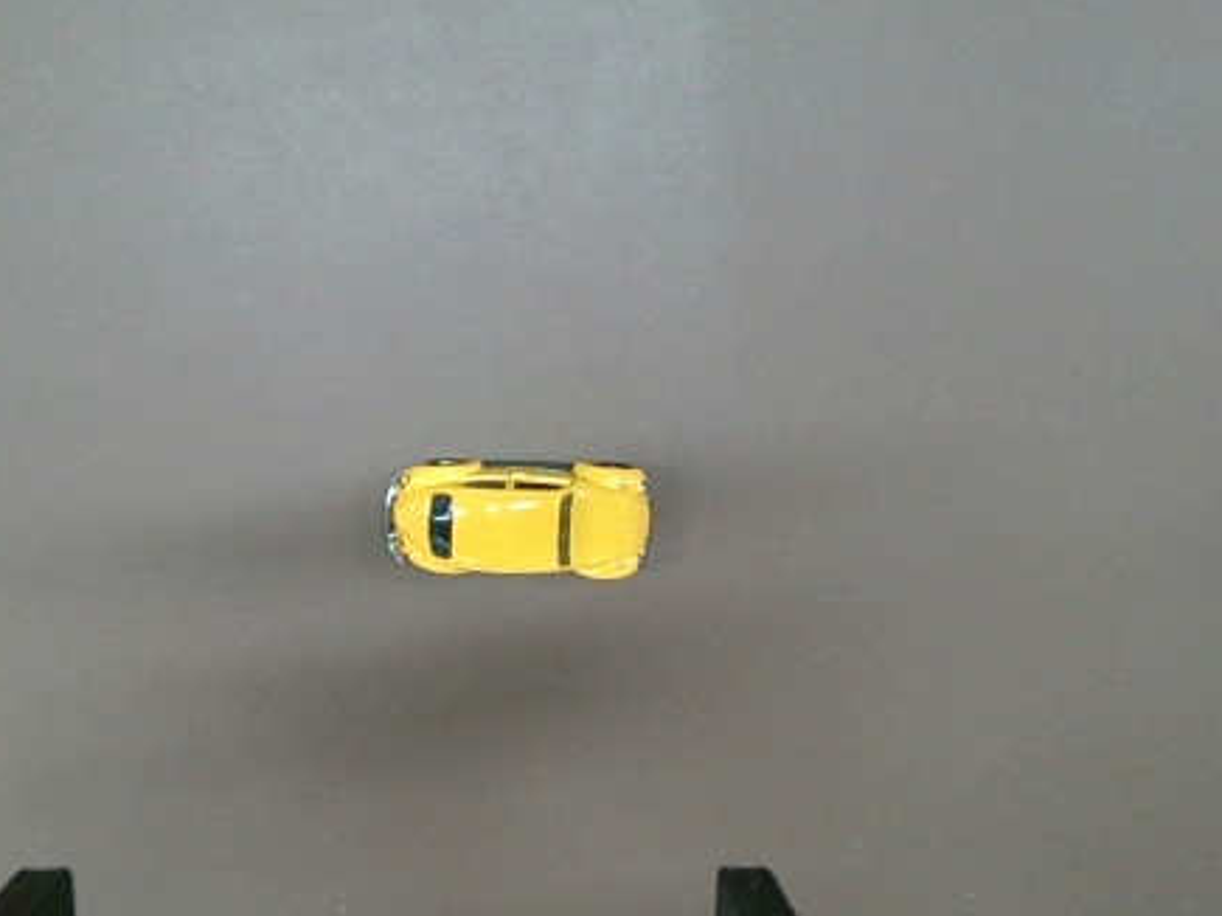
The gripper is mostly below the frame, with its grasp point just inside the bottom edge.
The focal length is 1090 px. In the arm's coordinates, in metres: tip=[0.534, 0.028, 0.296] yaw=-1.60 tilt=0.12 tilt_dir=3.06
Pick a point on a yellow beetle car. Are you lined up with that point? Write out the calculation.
Yellow beetle car: pixel (462, 515)
Where the gripper would land: (445, 489)
Offset right in the image ≈ 0.006 m
Offset up in the image ≈ -0.010 m
Image right, in the arm's axes = (cos(yaw), sin(yaw)) = (cos(-1.60), sin(-1.60)) = (-0.029, -1.000)
Image up, in the arm's axes = (-sin(yaw), cos(yaw)) = (1.000, -0.029)
Move = offset right · image right + offset up · image up = 0.006 · (-0.029, -1.000) + (-0.010) · (1.000, -0.029) = (-0.010, -0.006) m
Goal = tip + move = (0.534, 0.028) + (-0.010, -0.006) = (0.524, 0.022) m
Length of the move = √((-0.010)² + (-0.006)²) = 0.012 m
Lined up (within 0.02 m)? 0.012 < 0.02, so yes
